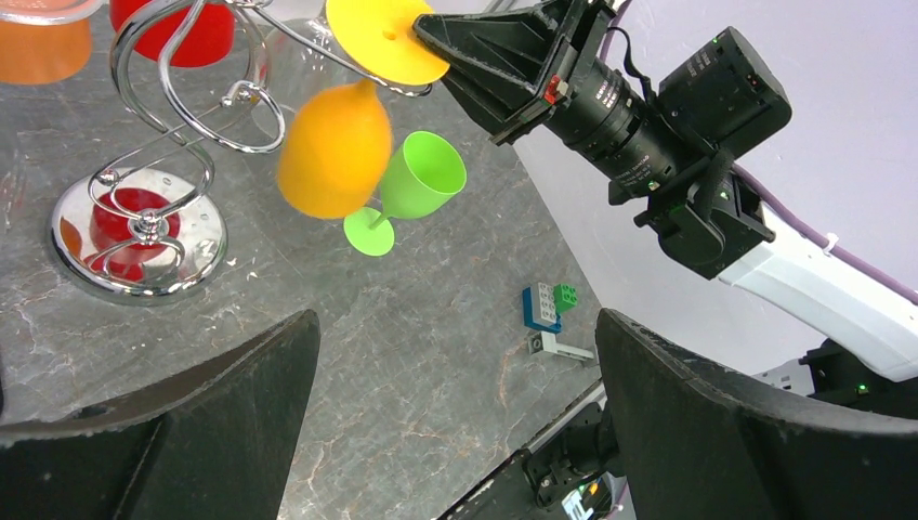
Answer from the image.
Lateral offset, tool tip to the rack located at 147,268, in cm? Roughly is fine. Reply in plain English.
=> Maybe 29 centimetres to the left.
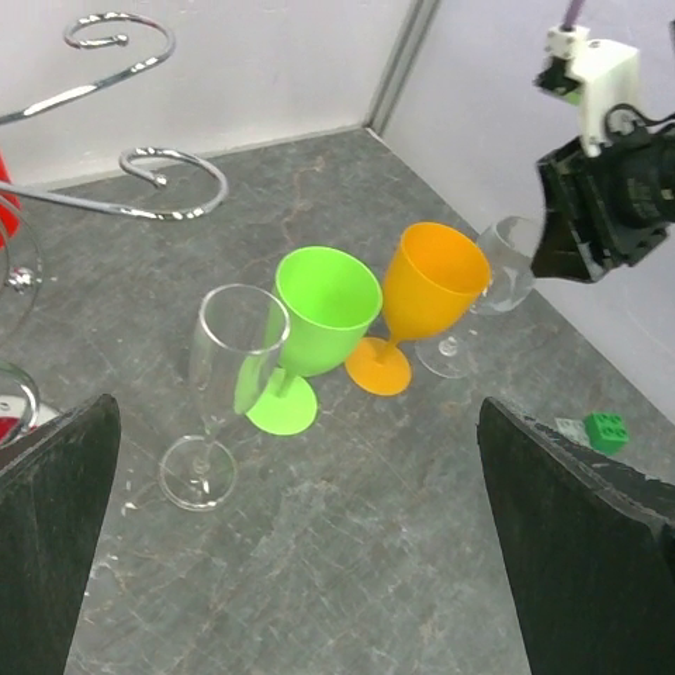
Lateral offset, tool tip to the orange goblet located at 414,317, in cm? Roughly is fine. Reply in plain English.
=> Maybe 10 centimetres to the right.
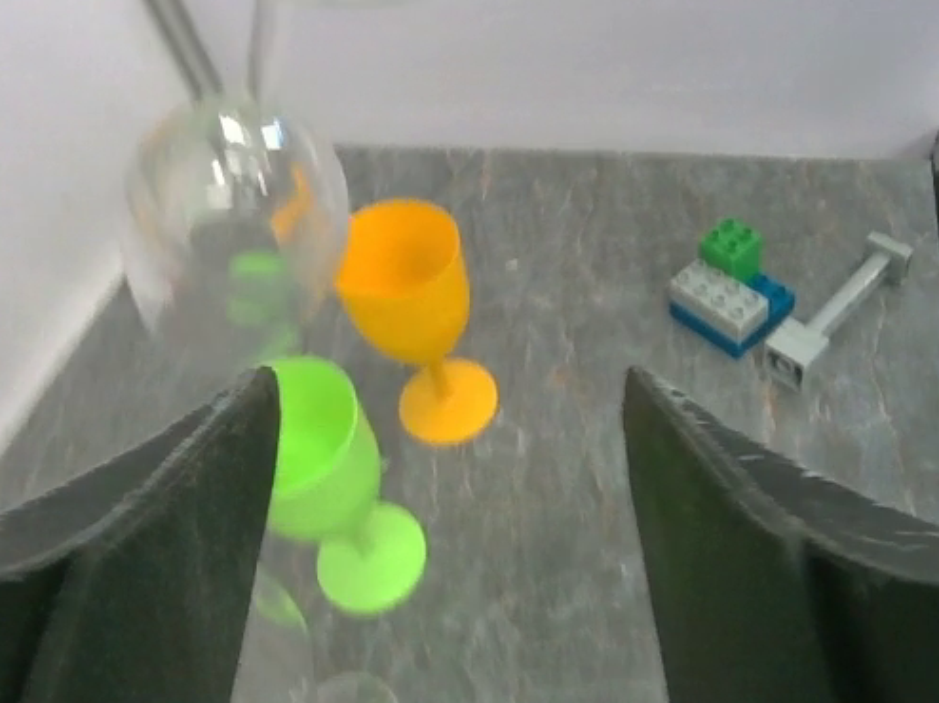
Lateral offset, tool tip to the orange goblet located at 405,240, in cm? Roughly is fine. Reply in plain English.
=> Maybe 4 centimetres to the left.
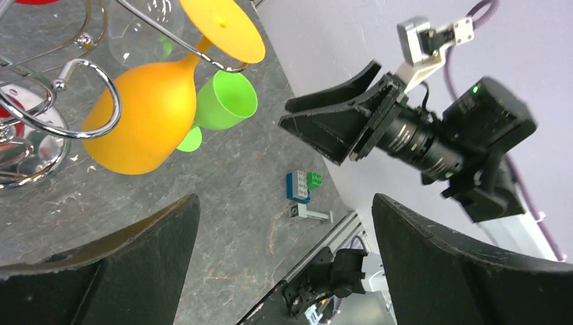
Lateral offset, tool tip to the rack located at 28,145, in cm? Roughly is fine. Reply in plain English.
=> Maybe 32 centimetres to the left.
